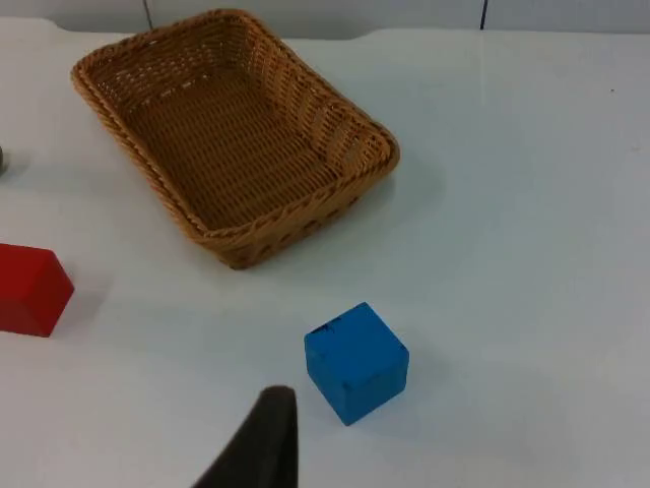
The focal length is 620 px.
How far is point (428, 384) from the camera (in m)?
0.434
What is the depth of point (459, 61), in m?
0.679
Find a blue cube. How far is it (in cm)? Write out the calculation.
Pixel: (355, 361)
Opposite edges: (330, 320), (385, 402)
Size in pixels = sqrt((385 - 330)**2 + (402 - 320)**2) = 99 px
True size ~ 6.8 cm
Distance from the camera = focal length * true size / size in pixels = 620 * 6.8 / 99 = 42.6 cm
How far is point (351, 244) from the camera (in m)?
0.519
